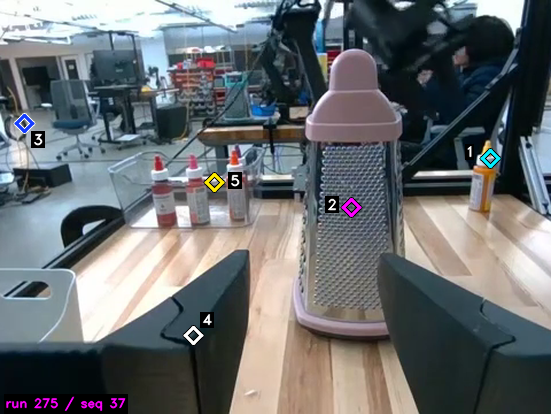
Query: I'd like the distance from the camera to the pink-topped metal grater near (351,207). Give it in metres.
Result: 0.322m.
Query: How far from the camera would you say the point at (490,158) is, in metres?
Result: 0.616m.
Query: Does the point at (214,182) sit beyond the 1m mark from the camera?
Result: No.
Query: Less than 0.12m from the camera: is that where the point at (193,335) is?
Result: Yes.
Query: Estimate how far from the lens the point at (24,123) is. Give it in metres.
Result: 3.968m.
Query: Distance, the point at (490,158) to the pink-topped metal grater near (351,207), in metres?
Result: 0.426m.
